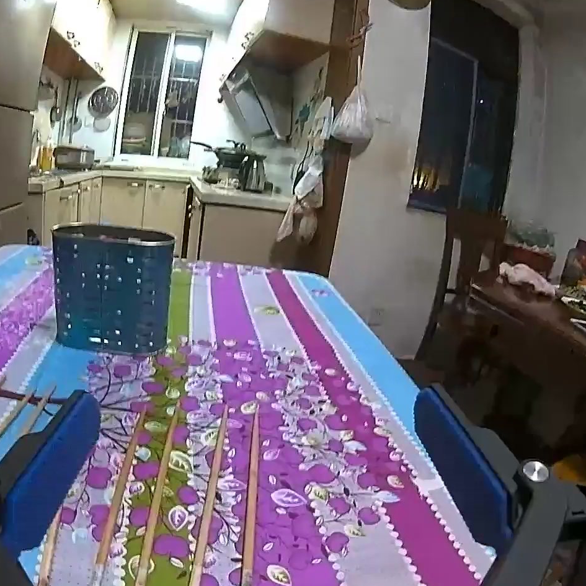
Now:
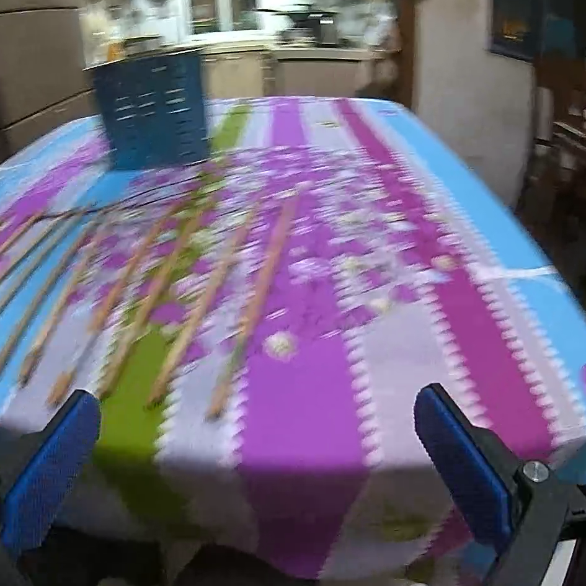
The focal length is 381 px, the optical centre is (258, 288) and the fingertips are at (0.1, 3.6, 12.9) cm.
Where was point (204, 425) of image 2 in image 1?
out of view
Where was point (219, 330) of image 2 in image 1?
[223, 563]
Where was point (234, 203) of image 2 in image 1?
[201, 417]
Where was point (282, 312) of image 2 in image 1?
[273, 544]
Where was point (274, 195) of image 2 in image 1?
[236, 409]
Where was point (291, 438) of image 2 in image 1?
out of view
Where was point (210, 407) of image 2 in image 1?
out of view
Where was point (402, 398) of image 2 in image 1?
out of view
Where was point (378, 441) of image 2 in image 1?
out of view
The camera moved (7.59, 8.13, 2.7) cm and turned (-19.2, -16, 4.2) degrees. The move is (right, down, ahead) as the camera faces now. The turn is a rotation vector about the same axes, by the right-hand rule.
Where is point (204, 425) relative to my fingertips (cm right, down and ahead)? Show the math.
In image 1: out of view, so can't triangulate
Depth by eye ≈ 17.4 cm
Right of the camera ≈ -2.6 cm
Down from the camera ≈ 6.6 cm
Offset = (right, down, depth) − fingertips = (-2.6, 6.6, 17.4) − (0.1, 3.6, 12.9) = (-2.7, 3.0, 4.5) cm
Is that point where the fingertips would close? no
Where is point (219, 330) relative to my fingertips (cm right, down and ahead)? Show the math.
In image 1: (223, 563)
Lens distortion: noticeable, but triangulation still works here
Corrected for the turn = (223, 563) rotated by (19.2, 16, -4.2) degrees = (342, 402)
Parallax in x = 342 − 219 = 123 px
Pixels from centre = 342 − 258 = 84 px
Depth = (focal length × move right − pixels from centre × move ahead) ÷ parallax = (381 × 7.59 − 84 × 2.7) ÷ 123 = (2891.79 − 226.8) ÷ 123 = 2664.99 ÷ 123 = 21.7 cm
Right of the camera = (x − centre x) × depth ÷ focal length = (219 − 258) × 21.7 ÷ 381 = -2.2 cm
Down from the camera = (y − centre y) × depth ÷ focal length = (330 − 288) × 21.7 ÷ 381 = 2.4 cm
Offset = (right, down, depth) − fingertips = (-2.2, 2.4, 21.7) − (0.1, 3.6, 12.9) = (-2.3, -1.2, 8.8) cm
Is that point where the fingertips would close? no
